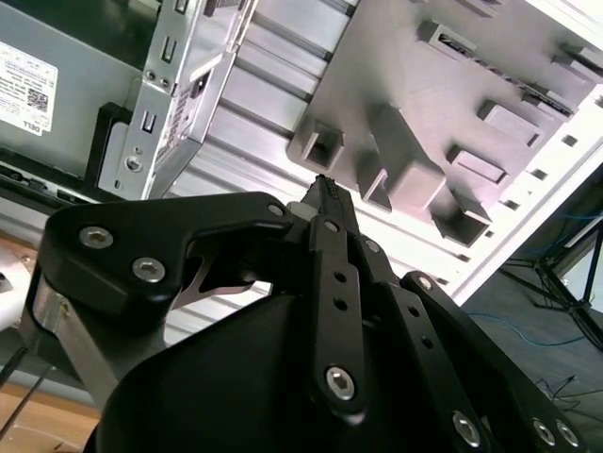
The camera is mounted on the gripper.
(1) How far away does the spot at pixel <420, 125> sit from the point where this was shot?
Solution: 34.5 centimeters
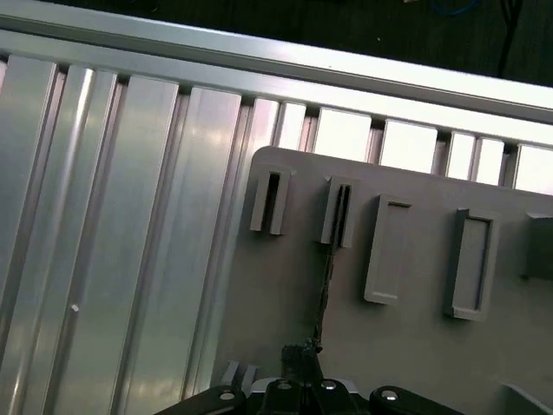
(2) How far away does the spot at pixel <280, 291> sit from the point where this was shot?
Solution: 19.4 centimeters
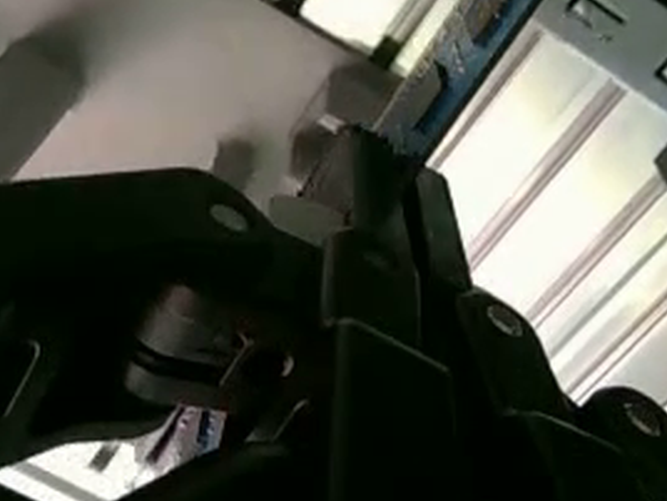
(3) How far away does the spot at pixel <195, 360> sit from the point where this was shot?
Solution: 11.3 centimeters
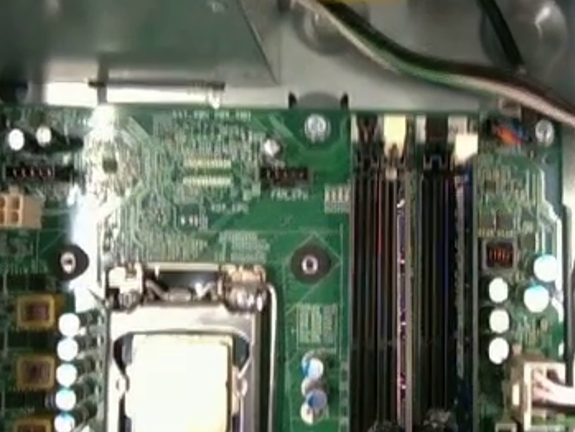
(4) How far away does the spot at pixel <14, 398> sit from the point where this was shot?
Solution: 21.3 centimeters
